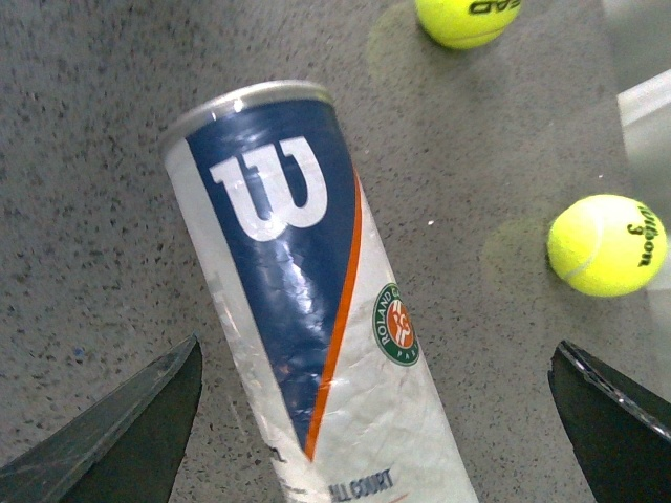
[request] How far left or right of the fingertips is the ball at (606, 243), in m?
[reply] 0.162 metres to the right.
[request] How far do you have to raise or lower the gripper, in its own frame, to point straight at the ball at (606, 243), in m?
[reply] 0.054 metres down.
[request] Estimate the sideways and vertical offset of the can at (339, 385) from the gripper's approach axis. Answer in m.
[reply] 0.007 metres to the left / 0.029 metres down.
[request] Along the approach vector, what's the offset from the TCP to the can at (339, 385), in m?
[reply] Roughly 0.016 metres.
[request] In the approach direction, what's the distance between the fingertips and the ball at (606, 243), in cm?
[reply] Roughly 15.5 centimetres.
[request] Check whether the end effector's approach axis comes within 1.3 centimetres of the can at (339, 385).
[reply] Nope.
